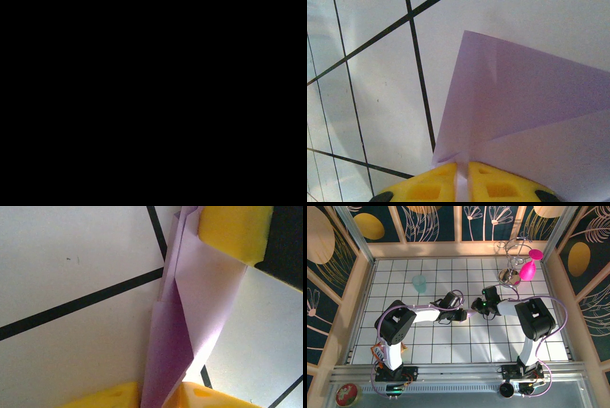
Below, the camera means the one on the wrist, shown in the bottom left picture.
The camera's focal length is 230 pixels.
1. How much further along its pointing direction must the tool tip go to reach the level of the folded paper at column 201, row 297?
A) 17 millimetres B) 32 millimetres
B
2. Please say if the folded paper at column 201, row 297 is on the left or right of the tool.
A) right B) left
A
